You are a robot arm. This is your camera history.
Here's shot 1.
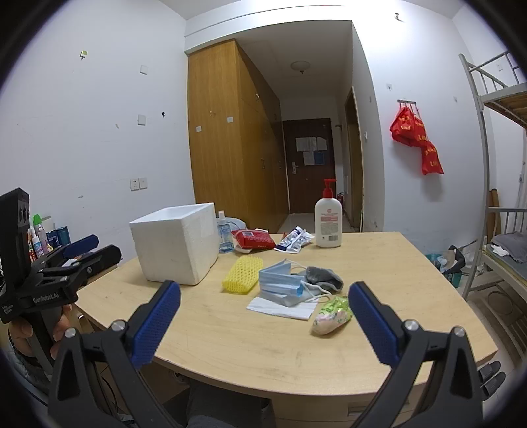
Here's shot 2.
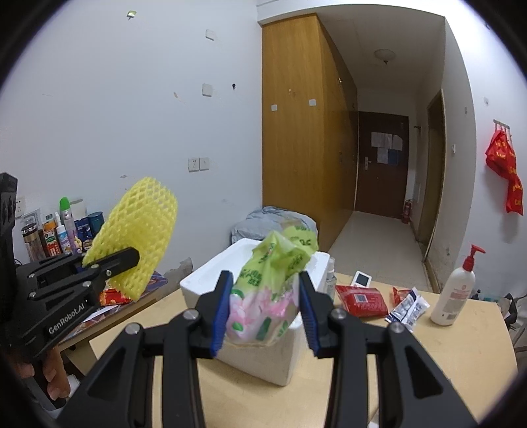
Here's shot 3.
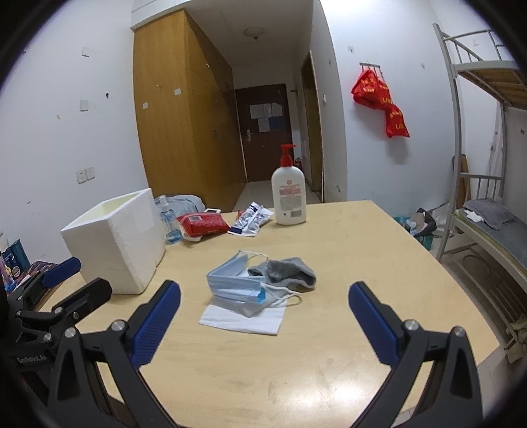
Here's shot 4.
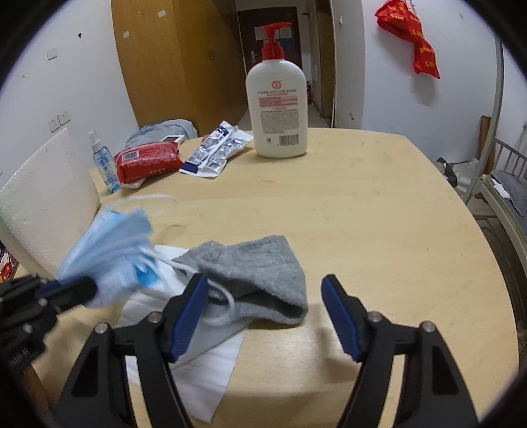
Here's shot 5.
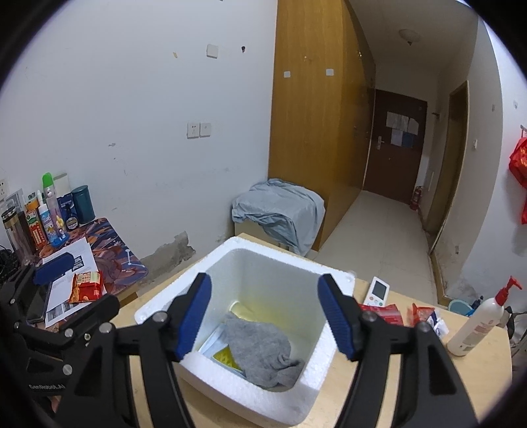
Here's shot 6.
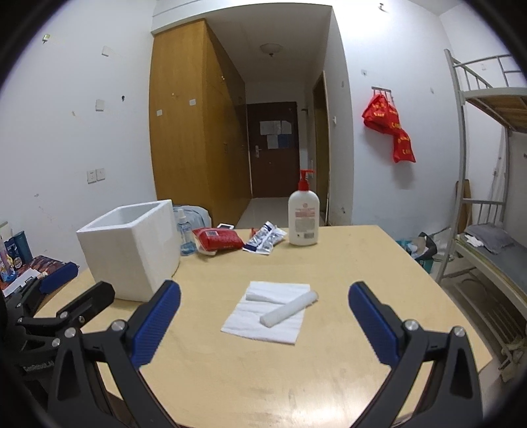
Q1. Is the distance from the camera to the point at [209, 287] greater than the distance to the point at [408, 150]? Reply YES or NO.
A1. NO

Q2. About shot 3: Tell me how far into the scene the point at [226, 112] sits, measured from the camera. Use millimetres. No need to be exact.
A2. Around 2790 mm

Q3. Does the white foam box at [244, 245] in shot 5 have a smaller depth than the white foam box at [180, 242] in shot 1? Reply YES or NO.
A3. YES

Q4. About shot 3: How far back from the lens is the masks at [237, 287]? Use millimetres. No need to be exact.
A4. Around 272 mm

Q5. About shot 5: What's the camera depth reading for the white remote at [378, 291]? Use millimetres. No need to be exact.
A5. Around 374 mm

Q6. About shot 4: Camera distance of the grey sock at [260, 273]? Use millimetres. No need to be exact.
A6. Around 122 mm

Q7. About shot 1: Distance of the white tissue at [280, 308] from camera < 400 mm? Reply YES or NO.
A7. YES

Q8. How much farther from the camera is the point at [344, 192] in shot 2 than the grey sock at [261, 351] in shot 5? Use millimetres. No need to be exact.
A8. 2328 mm

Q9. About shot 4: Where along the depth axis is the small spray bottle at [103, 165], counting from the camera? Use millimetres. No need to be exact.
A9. Around 269 mm

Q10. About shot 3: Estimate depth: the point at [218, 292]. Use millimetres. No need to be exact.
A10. Around 281 mm

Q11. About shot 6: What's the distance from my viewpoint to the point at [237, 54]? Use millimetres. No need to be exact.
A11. Around 2205 mm

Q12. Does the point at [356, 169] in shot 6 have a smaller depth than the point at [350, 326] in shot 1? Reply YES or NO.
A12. NO

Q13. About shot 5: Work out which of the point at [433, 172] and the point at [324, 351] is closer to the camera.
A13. The point at [324, 351]

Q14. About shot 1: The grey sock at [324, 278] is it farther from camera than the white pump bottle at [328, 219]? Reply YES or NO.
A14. NO

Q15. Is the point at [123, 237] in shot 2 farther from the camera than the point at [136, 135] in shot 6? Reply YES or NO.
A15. NO

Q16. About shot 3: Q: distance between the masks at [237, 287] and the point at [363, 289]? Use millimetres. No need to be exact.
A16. Around 207 mm

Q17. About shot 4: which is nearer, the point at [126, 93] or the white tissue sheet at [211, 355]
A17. The white tissue sheet at [211, 355]

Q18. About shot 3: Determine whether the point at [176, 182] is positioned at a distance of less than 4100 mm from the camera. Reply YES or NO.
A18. YES

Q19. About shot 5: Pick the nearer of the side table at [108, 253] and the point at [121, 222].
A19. The side table at [108, 253]

